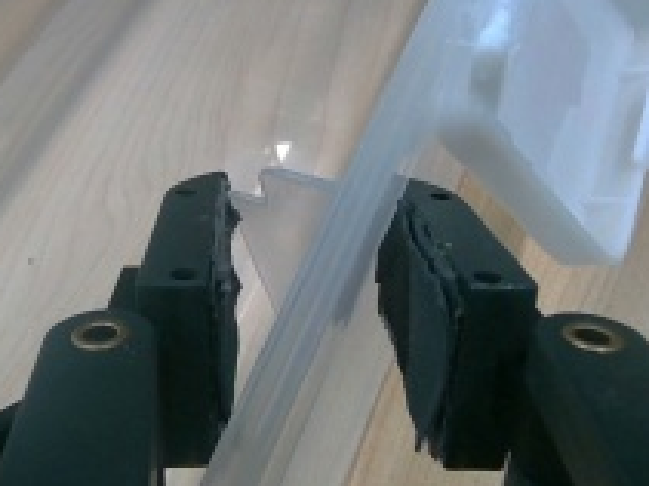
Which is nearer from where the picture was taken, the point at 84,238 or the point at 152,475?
the point at 152,475

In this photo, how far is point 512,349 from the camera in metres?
0.08

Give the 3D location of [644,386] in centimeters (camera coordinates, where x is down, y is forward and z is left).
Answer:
(1.4, 6.9, -3.2)

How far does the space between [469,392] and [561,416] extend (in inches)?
0.56

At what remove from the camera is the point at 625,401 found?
0.219 feet

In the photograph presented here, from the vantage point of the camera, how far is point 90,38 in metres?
0.25

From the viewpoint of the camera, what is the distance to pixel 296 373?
0.09 meters

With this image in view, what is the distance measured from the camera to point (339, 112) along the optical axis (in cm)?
22.2

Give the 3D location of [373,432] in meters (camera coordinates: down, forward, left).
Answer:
(0.047, 0.169, -0.012)

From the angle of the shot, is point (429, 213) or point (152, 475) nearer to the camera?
point (152, 475)

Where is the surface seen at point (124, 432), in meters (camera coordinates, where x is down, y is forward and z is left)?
(0.018, 0.060, 0.019)

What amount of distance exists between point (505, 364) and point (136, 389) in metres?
0.04

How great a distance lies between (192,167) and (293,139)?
0.113 ft

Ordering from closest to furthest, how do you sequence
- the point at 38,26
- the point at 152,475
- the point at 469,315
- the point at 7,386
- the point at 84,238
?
the point at 152,475, the point at 469,315, the point at 7,386, the point at 84,238, the point at 38,26

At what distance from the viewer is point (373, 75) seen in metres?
0.23

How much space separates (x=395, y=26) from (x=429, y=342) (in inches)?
7.01

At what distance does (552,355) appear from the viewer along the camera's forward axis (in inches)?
2.89

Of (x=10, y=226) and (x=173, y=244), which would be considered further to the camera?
(x=10, y=226)

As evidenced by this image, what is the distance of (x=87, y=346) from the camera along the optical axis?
0.07 m

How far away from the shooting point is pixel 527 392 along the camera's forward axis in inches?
3.12

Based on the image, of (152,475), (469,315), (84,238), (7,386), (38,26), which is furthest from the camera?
(38,26)

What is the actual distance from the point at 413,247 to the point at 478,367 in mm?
21

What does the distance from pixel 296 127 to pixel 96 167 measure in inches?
2.71
